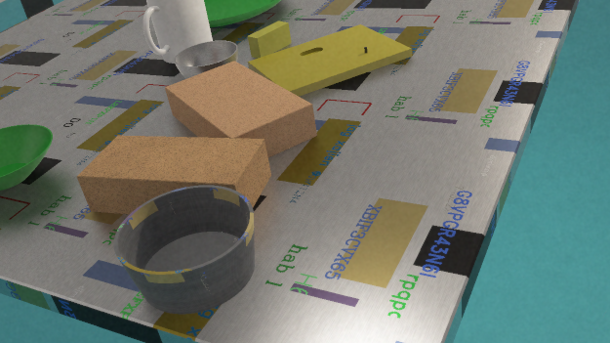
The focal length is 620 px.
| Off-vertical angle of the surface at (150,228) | 10 deg |
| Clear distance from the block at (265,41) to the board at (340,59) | 2.1 cm |
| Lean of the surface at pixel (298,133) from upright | 0 deg |
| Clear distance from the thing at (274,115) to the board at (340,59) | 2.7 cm |
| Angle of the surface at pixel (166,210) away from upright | 9 deg |
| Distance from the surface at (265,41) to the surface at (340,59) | 14.2 cm |
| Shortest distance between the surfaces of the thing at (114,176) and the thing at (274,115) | 0.5 cm |
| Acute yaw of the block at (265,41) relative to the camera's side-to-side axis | 47 deg |
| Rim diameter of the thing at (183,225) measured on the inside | 12.1 cm |
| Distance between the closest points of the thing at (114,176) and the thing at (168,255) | 1.3 cm |
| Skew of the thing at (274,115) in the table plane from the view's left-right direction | 57 deg |
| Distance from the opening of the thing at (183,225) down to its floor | 4.9 cm |
